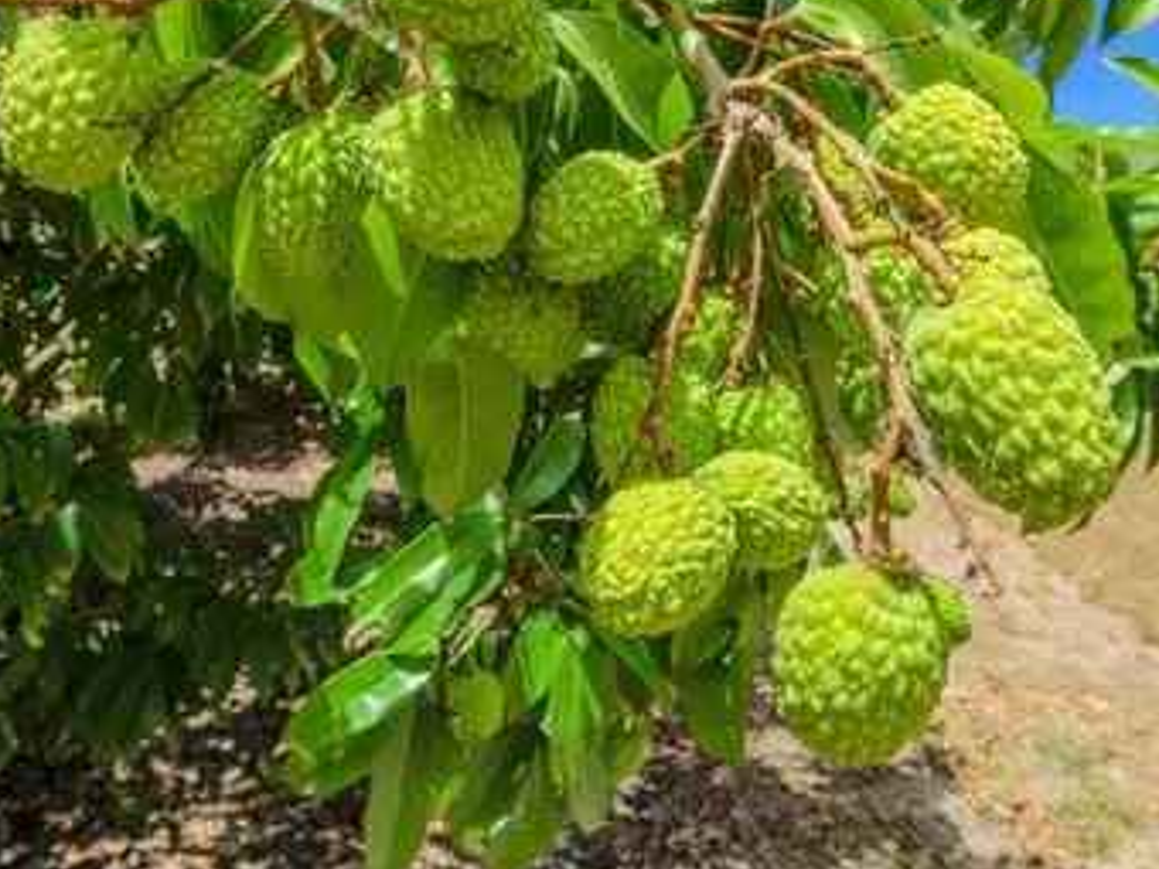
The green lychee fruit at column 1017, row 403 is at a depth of 8 in.
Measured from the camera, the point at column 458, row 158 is 9 in away.
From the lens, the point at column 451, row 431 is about 11 in away.
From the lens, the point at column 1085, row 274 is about 11 in away.
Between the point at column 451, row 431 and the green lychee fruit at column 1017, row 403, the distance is 4 in.
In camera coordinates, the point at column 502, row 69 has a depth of 9 in.
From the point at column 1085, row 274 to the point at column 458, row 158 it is 5 in.
